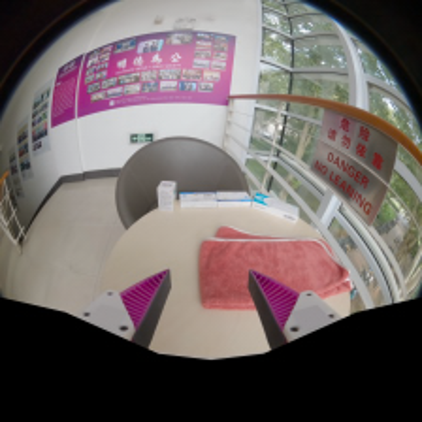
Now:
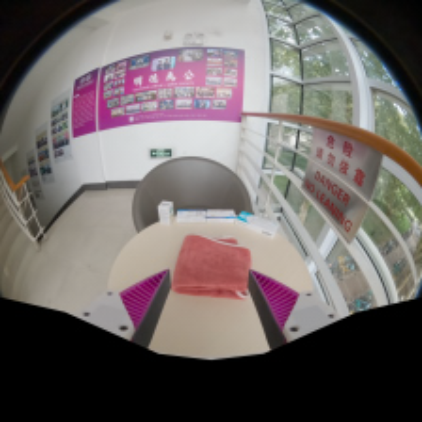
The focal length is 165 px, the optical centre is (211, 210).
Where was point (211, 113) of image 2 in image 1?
[197, 96]
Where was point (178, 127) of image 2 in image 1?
[160, 110]
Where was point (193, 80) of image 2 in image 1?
[179, 62]
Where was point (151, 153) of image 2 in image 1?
[132, 138]
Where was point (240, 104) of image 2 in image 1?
[227, 87]
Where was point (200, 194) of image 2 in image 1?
[191, 178]
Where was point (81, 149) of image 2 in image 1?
[59, 139]
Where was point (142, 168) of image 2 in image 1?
[121, 155]
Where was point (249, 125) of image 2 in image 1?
[237, 108]
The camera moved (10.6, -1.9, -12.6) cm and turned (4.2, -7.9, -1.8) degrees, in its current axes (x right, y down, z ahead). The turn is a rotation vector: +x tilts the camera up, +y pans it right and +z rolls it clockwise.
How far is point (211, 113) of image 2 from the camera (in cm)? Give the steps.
In image 1: (197, 96)
Lens distortion: too large to triangulate
Depth ~ 194.7 cm
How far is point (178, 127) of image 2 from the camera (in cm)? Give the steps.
In image 1: (160, 110)
Lens distortion: too large to triangulate
Depth ~ 204.1 cm
